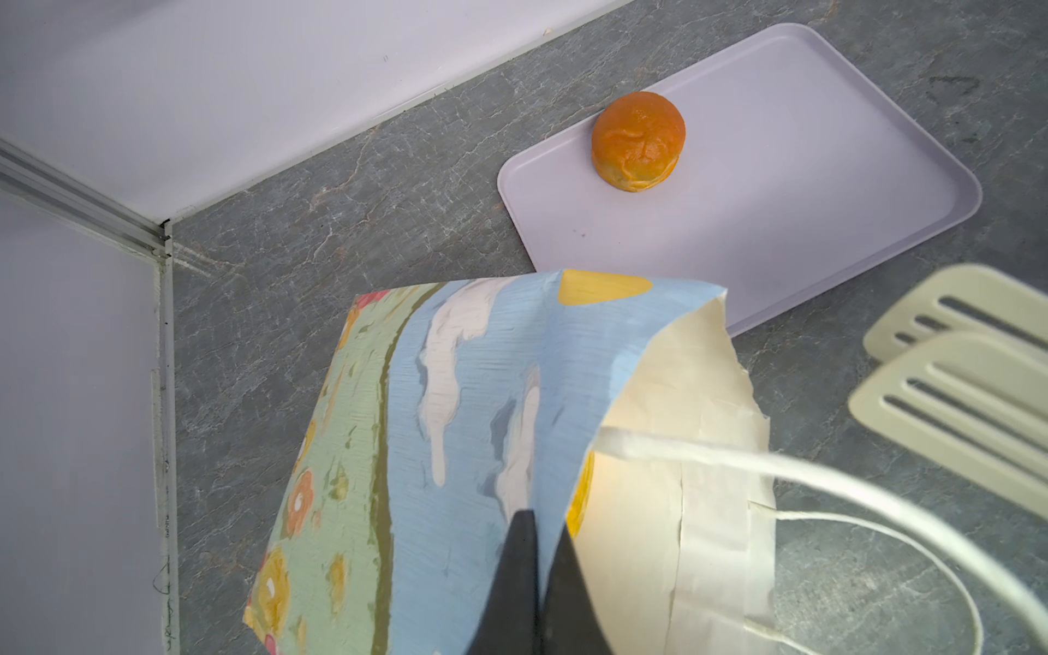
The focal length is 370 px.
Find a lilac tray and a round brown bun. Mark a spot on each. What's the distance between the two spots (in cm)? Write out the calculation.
Lilac tray: pixel (813, 183), depth ≈ 35.5 cm
Round brown bun: pixel (638, 130), depth ≈ 35.3 cm
Gap in the image plane ≈ 17.5 cm
Depth gap = 35.5 - 35.3 = 0.2 cm
Straight-line distance = √(gap in the image plane² + depth gap²) = √(17.5² + 0.2²) = 17.5 cm
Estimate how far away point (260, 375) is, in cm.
39.7
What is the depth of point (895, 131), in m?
0.356
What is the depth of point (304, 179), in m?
0.475
